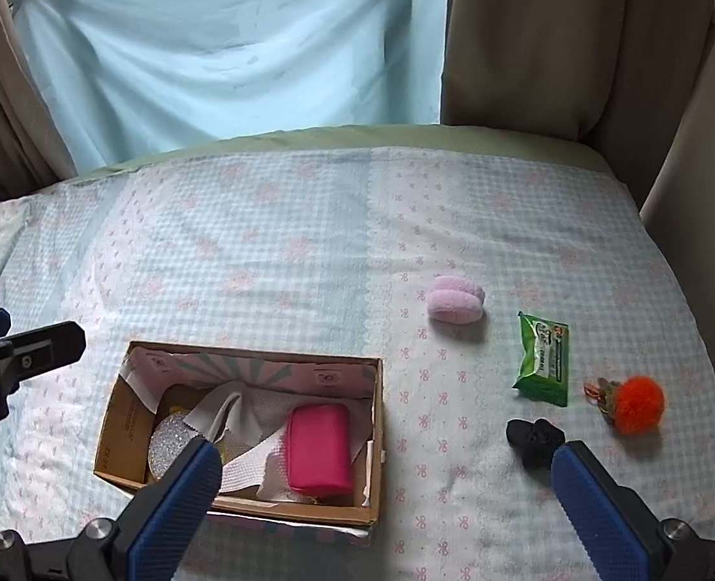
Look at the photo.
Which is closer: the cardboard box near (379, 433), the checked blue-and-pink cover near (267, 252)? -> the cardboard box
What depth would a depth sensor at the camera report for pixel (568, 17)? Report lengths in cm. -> 55.1 centimeters
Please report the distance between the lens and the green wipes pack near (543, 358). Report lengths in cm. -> 44.3 centimeters
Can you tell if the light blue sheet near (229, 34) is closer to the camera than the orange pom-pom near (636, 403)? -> no
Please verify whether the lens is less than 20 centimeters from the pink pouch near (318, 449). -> no
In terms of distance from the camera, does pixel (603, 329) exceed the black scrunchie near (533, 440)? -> yes
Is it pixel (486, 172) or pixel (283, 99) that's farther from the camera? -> pixel (283, 99)
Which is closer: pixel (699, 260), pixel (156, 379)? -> pixel (156, 379)
